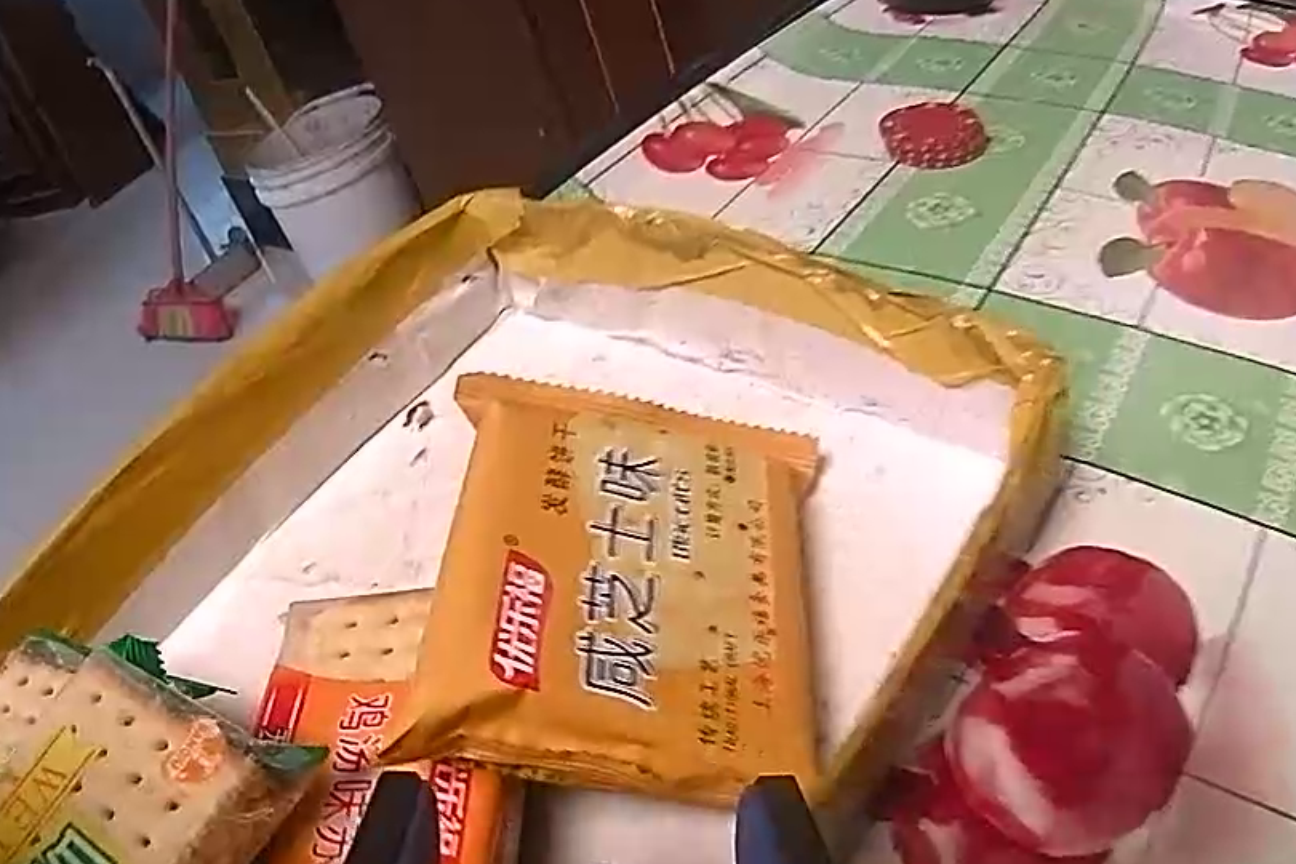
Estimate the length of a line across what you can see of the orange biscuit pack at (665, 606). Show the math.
Physical size ≈ 6.8 cm
Endpoints: (443, 568), (807, 631)
Size in the image = sqrt((807 - 443)^2 + (631 - 568)^2) = 369 px
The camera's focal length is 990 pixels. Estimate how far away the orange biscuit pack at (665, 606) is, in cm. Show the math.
Distance = focal length * physical size / size in the image = 990 * 6.8 / 369 = 18.2 cm
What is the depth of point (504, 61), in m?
1.333
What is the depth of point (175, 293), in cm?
210.7
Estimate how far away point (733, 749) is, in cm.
16.2
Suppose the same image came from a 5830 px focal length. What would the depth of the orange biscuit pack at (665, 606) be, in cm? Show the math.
Distance = focal length * physical size / size in the image = 5830 * 6.8 / 369 = 107.4 cm
